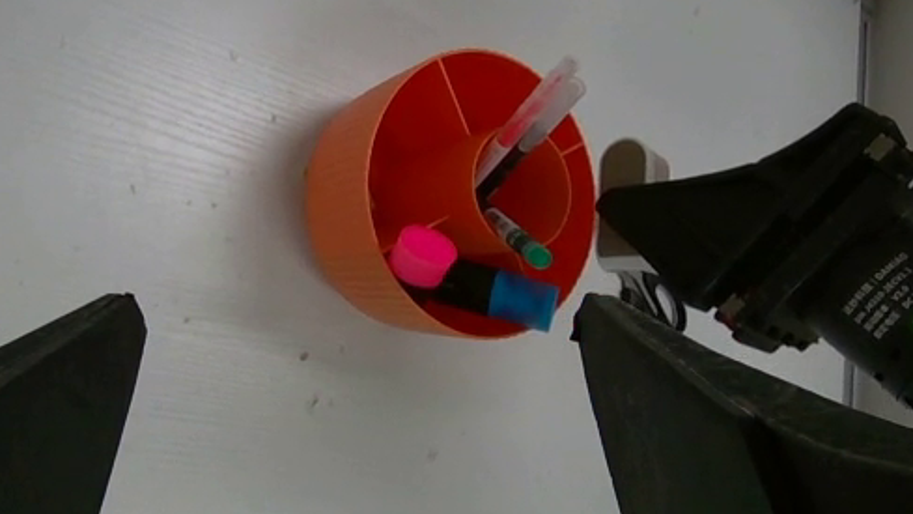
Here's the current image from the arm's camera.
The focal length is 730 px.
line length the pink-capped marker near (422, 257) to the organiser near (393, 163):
10 centimeters
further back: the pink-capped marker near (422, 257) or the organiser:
the organiser
